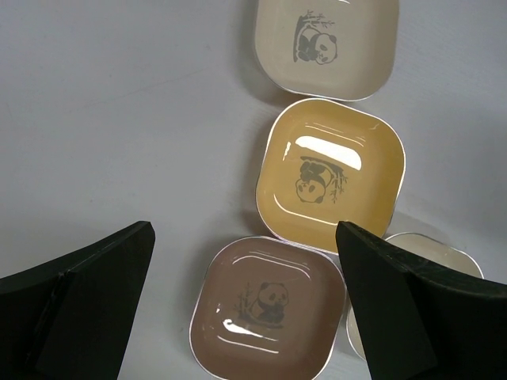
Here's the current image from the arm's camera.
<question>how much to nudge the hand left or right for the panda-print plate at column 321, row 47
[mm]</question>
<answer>77 mm to the right</answer>
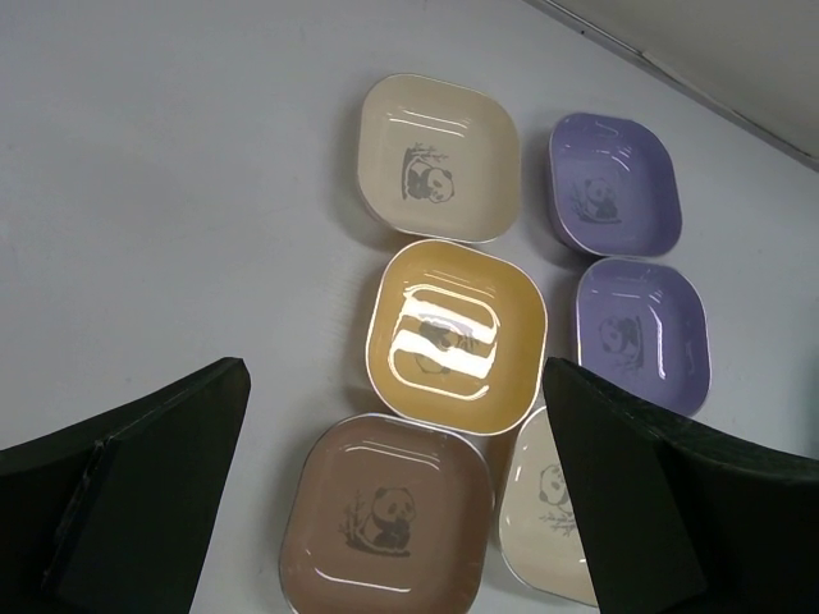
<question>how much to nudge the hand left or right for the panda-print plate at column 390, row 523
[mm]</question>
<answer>11 mm to the left</answer>
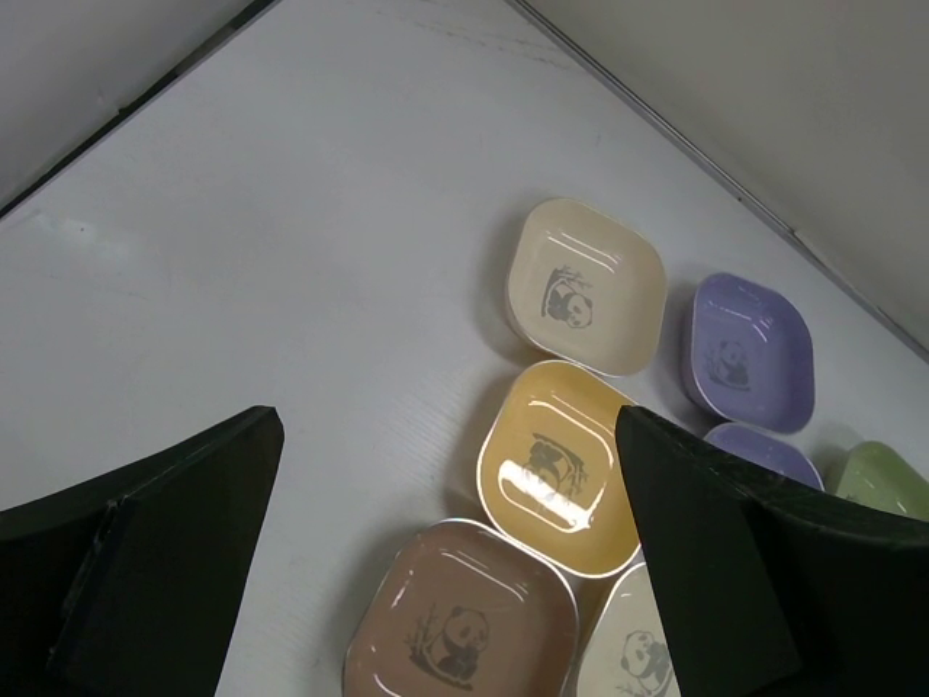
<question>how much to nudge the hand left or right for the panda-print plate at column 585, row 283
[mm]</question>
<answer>111 mm to the right</answer>
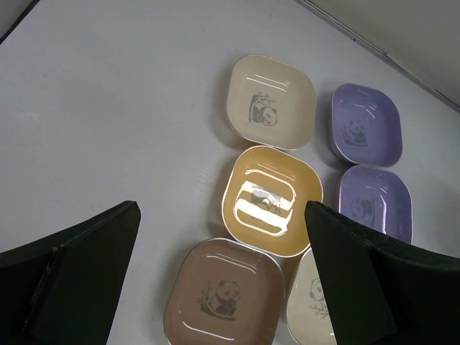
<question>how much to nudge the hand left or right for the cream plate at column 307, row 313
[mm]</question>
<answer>115 mm to the right</answer>
